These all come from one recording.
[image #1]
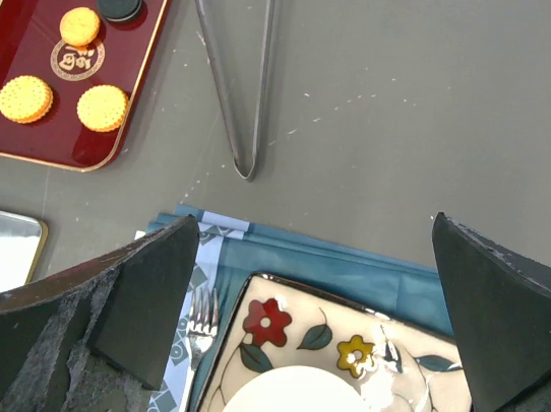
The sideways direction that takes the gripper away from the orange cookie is right.
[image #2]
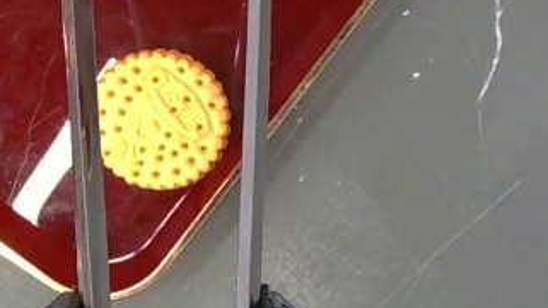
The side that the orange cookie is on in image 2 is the left.
